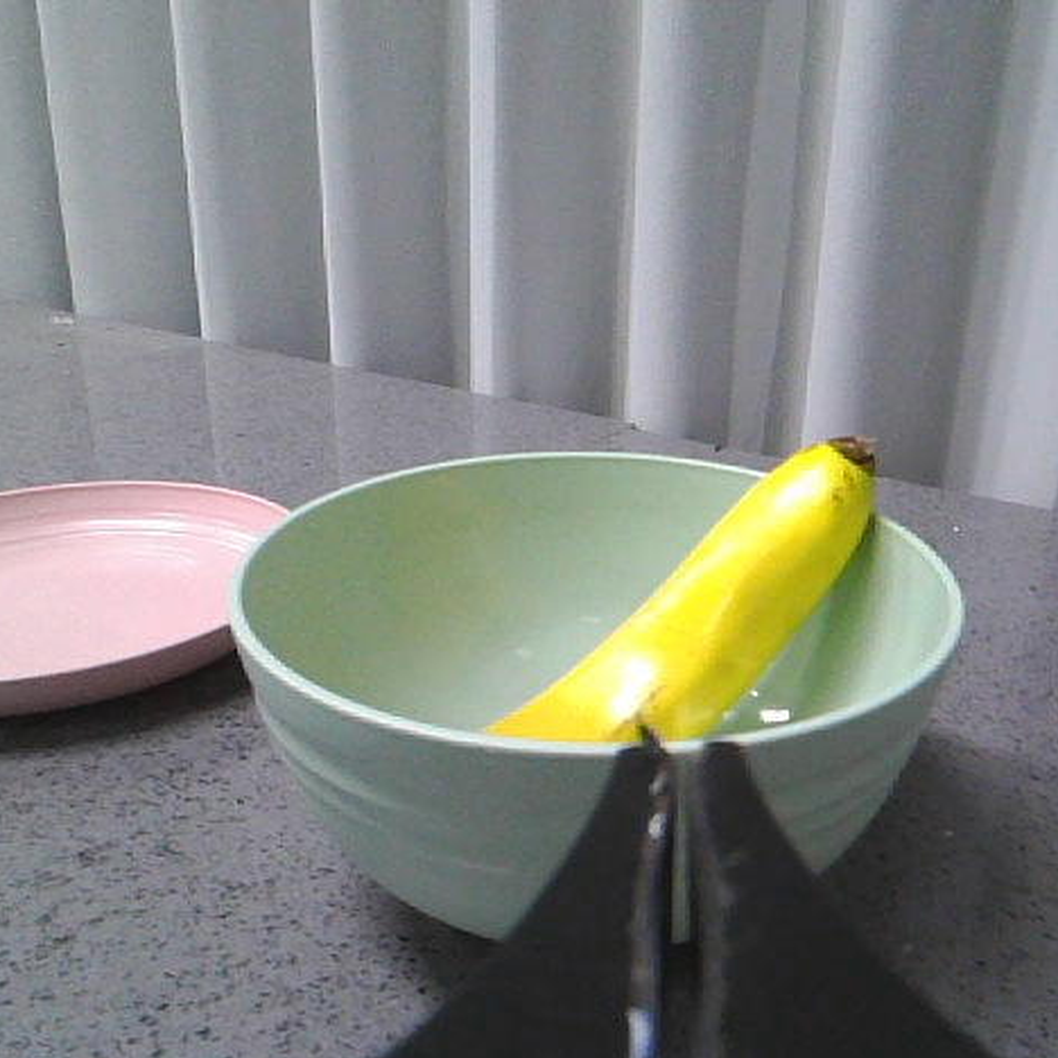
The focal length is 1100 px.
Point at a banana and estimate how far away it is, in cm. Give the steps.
Location: (708, 631)
Endpoints: (670, 576), (758, 673)
Span in pixels = sqrt((758 - 670)^2 + (673 - 576)^2) = 131 px
True span ≈ 4.1 cm
Depth = focal length * true span / span in pixels = 1100 * 4.1 / 131 = 34.4 cm
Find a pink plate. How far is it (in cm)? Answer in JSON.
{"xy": [87, 588], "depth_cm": 48.6}
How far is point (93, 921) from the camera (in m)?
0.303
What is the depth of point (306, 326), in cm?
94.4
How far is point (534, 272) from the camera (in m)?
0.799
